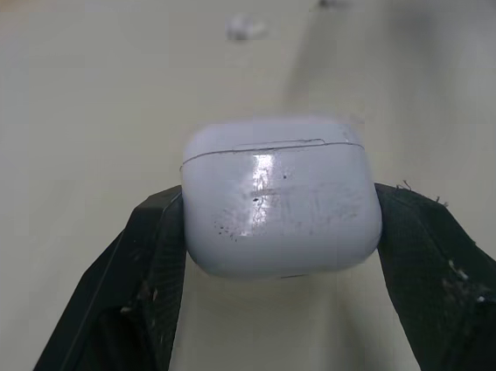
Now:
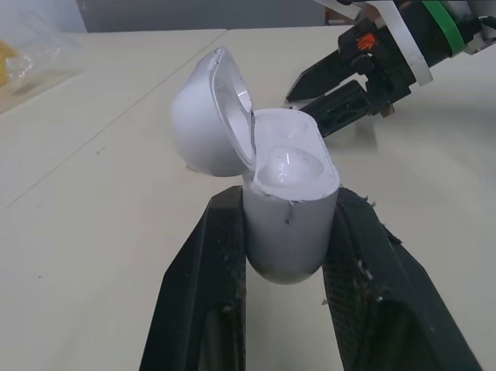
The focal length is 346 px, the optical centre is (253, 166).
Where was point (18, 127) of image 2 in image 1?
[53, 6]
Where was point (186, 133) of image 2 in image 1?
moved
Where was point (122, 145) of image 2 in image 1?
[159, 22]
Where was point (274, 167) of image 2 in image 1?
moved
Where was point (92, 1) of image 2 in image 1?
out of view
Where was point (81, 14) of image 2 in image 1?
out of view
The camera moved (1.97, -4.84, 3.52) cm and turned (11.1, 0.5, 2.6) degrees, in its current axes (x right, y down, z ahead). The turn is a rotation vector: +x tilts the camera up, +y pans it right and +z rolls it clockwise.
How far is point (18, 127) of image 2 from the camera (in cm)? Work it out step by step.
Same point in image 1: (53, 6)
Lens distortion: small
With the camera's turn undone = (53, 6) rotated by (-11.1, -0.5, -2.6) degrees = (57, 89)
Disparity in x = 57 − 18 = 39 px
Pixels from centre = 57 − 253 = -196 px
Depth = (focal length × move right − pixels from centre × move ahead) / disparity = (346 × 1.97 − (-196) × 3.52) / 39 = (681.62 − (-689.92)) / 39 = 1371.54 / 39 = 35.2 cm
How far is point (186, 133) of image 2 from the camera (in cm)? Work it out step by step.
Same point in image 1: it moved, so can't triangulate
Estimated depth ≈ 7.3 cm
